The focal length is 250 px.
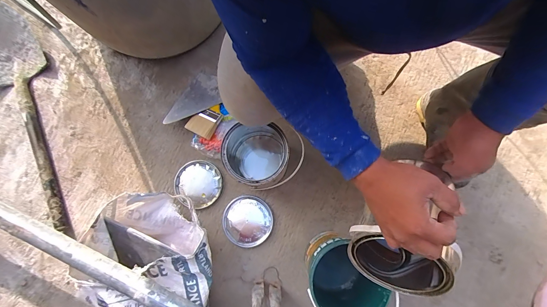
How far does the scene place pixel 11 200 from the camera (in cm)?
75.6

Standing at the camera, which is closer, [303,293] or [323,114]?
[323,114]

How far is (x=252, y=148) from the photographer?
791 millimetres

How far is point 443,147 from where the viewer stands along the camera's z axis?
0.505 meters

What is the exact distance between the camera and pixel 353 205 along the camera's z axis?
2.540 ft

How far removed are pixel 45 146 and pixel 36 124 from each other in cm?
8.2

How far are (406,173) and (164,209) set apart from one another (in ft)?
2.170

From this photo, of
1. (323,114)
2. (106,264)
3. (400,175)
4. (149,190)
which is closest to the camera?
(400,175)

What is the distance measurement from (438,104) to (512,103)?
0.352 meters

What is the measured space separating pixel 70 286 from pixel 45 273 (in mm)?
84

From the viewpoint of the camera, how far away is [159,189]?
0.793m

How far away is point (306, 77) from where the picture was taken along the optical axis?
35.3 cm

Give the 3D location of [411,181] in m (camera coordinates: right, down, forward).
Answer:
(0.171, 0.034, 0.317)

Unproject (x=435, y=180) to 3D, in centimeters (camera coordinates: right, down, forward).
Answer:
(19.7, 3.3, 31.1)

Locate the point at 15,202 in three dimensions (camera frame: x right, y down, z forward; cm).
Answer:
(-76.9, 14.7, 75.5)

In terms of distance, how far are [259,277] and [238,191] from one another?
257 millimetres

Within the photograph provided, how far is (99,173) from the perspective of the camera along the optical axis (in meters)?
0.796

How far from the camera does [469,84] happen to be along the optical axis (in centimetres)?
59.5

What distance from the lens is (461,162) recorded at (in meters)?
0.421

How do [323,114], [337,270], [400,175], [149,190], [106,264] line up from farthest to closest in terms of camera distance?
1. [149,190]
2. [337,270]
3. [106,264]
4. [323,114]
5. [400,175]

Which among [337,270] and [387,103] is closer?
[337,270]

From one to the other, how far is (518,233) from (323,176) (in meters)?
0.580
